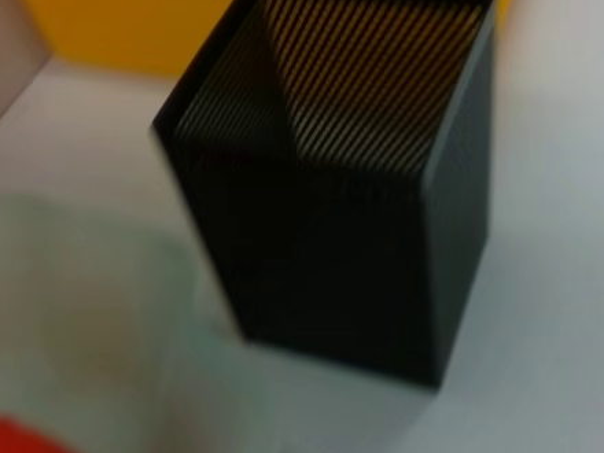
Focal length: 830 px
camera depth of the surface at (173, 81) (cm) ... 39.2
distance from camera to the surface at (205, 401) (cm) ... 23.6
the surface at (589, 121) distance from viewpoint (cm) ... 33.7
